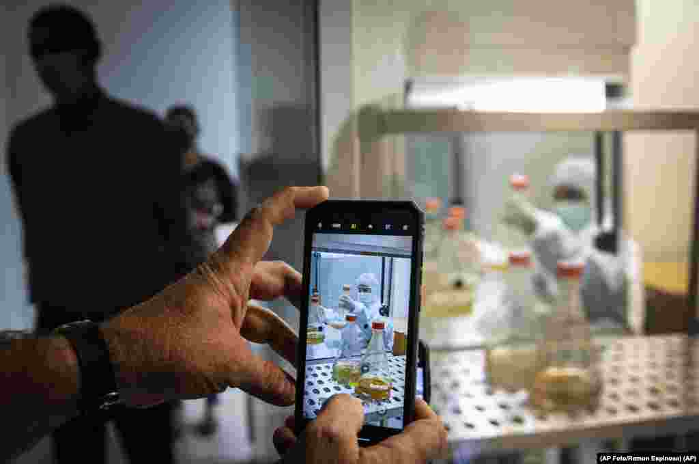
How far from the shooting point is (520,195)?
1.07 metres

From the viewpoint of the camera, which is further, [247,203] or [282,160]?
[247,203]

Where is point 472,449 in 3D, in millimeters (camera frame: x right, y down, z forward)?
(139, 244, 621)

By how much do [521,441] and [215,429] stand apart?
37.1 inches

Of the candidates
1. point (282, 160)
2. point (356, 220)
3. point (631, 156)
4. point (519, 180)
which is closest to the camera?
point (356, 220)

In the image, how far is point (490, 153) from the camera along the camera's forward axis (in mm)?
1285

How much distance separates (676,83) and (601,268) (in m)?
0.34

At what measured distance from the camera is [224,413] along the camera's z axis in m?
1.37

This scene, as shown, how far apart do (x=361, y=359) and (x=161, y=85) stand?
1.06 meters

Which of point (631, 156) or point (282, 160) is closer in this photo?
point (282, 160)

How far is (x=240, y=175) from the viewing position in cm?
126

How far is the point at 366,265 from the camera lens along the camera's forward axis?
38 cm

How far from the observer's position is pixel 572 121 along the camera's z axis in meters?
0.64

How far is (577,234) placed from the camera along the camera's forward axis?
1.06m

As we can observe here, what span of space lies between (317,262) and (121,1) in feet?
3.63

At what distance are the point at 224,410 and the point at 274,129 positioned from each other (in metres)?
0.80

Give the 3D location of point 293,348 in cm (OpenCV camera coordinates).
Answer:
(-5, 10, 45)

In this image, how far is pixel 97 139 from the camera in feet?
4.04

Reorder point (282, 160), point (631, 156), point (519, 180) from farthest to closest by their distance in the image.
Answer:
point (631, 156) → point (519, 180) → point (282, 160)

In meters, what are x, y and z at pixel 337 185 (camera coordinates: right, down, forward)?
(-0.01, -0.05, 0.60)

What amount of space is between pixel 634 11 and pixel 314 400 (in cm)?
62

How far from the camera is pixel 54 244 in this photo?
4.09ft

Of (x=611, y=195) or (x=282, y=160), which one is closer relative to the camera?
(x=282, y=160)
